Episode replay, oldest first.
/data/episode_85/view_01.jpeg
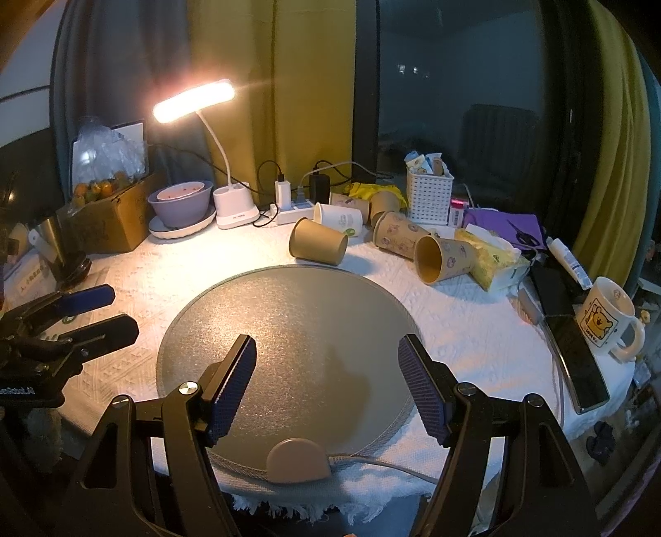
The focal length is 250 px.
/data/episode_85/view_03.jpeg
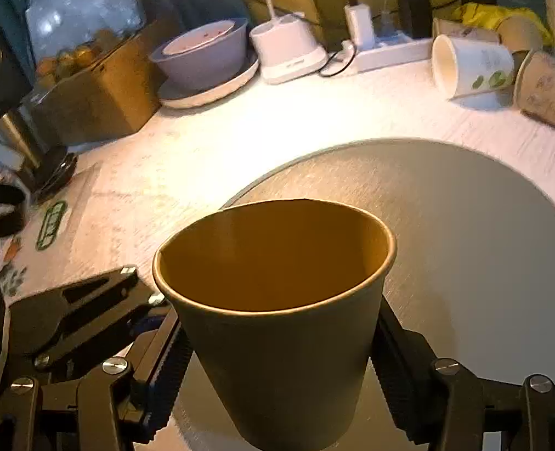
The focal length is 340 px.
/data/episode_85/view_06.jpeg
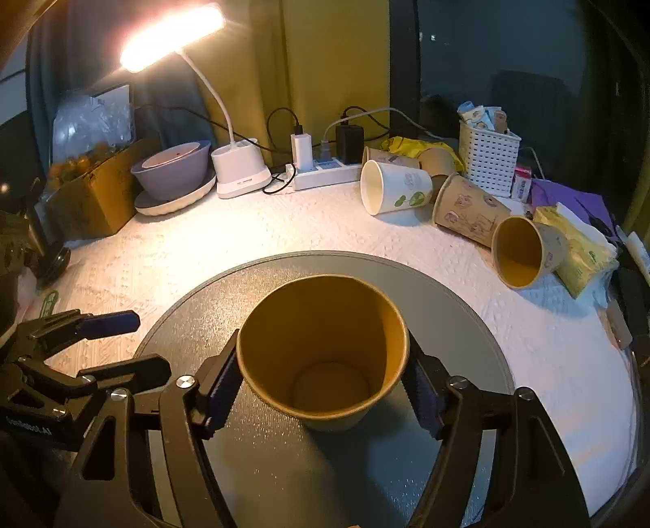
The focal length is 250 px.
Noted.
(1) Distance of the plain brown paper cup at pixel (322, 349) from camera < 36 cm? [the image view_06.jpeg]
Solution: yep
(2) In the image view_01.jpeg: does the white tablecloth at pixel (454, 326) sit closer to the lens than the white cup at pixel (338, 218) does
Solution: yep
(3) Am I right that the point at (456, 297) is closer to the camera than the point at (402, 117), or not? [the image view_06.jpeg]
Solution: yep
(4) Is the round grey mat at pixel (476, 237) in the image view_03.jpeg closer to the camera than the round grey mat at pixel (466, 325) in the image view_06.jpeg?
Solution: nope
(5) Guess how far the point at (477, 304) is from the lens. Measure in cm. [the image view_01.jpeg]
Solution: roughly 32.4 cm
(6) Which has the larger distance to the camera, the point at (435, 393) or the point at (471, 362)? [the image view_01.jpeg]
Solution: the point at (471, 362)
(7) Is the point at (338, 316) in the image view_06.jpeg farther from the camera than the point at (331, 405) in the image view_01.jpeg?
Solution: nope
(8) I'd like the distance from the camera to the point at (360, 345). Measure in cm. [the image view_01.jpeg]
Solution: roughly 27.7 cm
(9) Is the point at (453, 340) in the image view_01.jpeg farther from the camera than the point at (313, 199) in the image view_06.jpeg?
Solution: nope
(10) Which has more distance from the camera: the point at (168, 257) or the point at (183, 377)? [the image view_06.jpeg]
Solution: the point at (168, 257)
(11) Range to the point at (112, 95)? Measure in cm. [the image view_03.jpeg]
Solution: roughly 44.0 cm
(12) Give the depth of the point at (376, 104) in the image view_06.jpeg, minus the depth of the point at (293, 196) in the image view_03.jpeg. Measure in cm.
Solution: 8.4 cm
